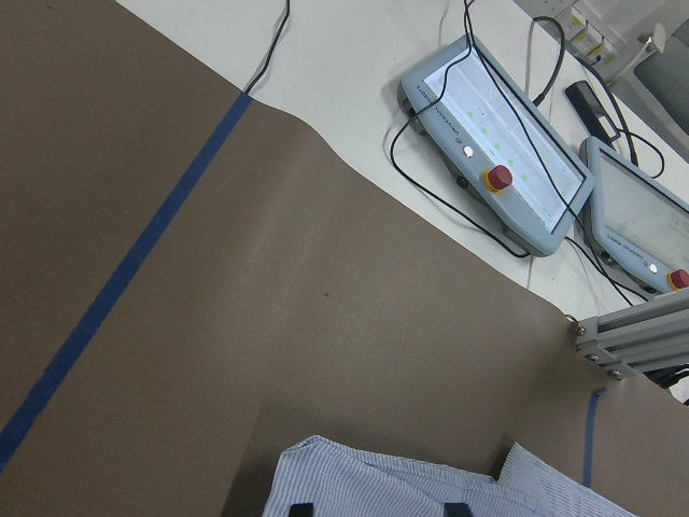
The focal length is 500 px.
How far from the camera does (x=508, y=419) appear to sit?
0.401m

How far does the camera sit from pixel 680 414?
20.82 inches

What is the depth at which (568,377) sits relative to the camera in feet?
1.494

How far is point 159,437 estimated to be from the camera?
0.269 metres

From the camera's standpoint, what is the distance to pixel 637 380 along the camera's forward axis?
50.8 centimetres

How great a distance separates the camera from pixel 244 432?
0.293 meters

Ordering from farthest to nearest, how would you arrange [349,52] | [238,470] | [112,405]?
[349,52]
[238,470]
[112,405]

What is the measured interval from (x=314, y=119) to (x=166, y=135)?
25.2 cm

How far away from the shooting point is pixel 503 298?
17.69 inches

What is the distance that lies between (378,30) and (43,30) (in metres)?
0.463

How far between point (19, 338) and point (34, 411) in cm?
3.8

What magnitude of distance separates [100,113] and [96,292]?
0.119 meters

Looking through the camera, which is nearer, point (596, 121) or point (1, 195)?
point (1, 195)

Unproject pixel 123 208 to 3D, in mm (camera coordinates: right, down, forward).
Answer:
(-134, -32, 303)

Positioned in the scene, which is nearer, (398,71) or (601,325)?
(601,325)

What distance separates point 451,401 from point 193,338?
19.8cm

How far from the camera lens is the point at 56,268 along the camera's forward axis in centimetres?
27.3

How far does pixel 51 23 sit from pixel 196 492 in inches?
12.02

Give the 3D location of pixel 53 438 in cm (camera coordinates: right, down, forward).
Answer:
(-14.3, 8.7, 24.4)

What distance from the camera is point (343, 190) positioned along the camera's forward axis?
40.0 cm

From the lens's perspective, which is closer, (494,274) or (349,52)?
(494,274)

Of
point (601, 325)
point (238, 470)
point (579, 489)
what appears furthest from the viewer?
point (601, 325)

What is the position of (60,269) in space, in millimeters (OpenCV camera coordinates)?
(-155, 5, 273)
